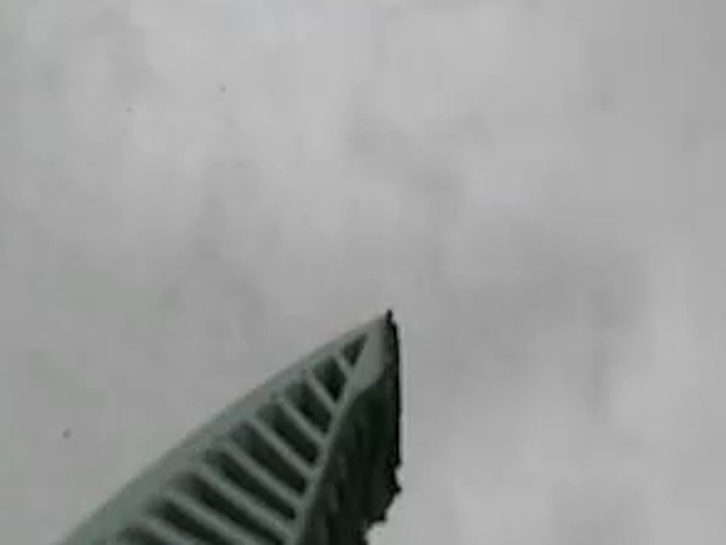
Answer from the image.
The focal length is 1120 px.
What distance is the surface at [192, 137] from the camera at?
Answer:
approx. 15.8 cm
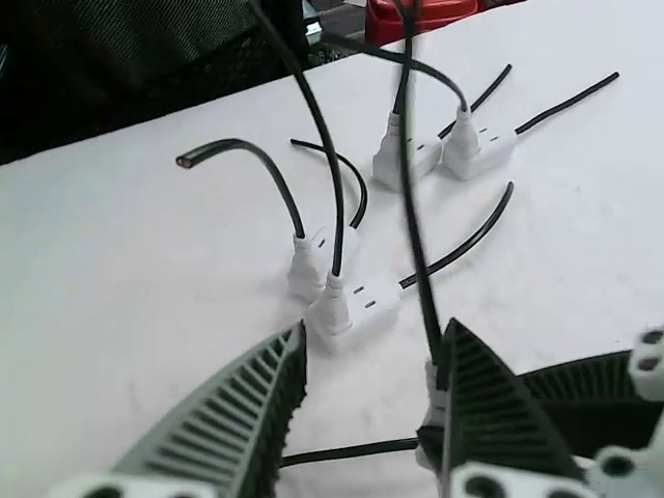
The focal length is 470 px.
What distance is the surface at [518, 137] from the camera at?
Answer:
approx. 31.4 cm
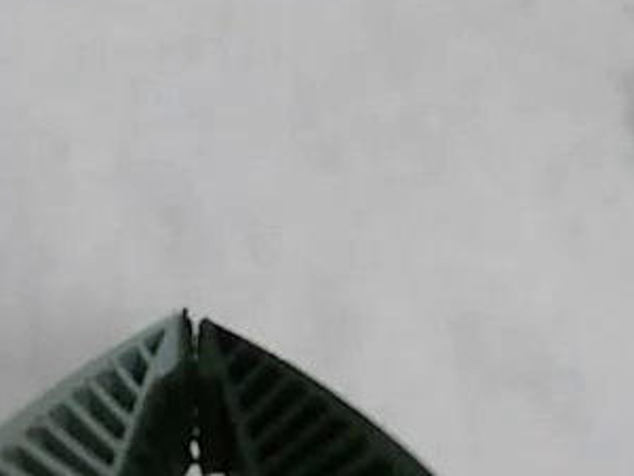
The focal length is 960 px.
What distance is the surface at [95, 167] from the camera at?
Answer:
approx. 16.0 cm
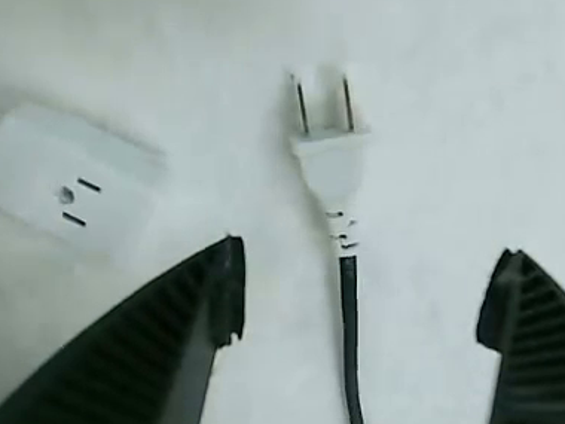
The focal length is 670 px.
What distance is the surface at [327, 286] from the camera at?
Answer:
approx. 21.9 cm
